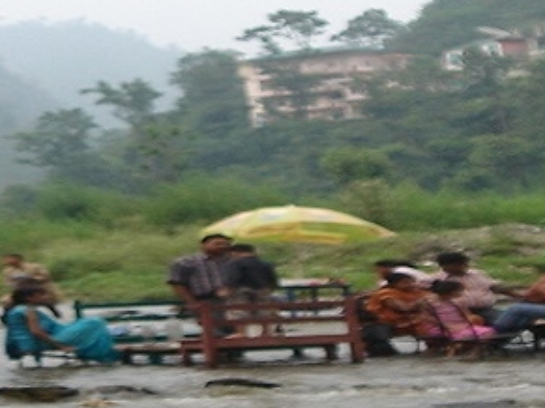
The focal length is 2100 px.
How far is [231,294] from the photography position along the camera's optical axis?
20.1 m

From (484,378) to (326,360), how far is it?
8.38ft

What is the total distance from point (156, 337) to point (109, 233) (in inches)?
1657

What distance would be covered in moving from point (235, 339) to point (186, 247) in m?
35.5

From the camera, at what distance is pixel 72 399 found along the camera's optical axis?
53.8 feet

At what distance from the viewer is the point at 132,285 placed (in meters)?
47.6

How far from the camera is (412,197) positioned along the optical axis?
58.3m

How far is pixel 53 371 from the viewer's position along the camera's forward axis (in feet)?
65.6

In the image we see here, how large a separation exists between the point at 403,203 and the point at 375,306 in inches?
1458

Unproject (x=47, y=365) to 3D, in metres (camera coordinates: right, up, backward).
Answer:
(-2.27, -1.63, -21.04)

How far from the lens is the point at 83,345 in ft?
65.4

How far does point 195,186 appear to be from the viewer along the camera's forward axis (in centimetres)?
6348

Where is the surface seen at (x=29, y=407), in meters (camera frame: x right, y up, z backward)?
(-1.85, -1.54, -15.84)

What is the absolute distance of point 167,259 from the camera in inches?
2095

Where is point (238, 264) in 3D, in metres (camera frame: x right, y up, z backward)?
(-0.34, -0.59, -20.46)

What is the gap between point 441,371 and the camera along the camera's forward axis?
60.5ft
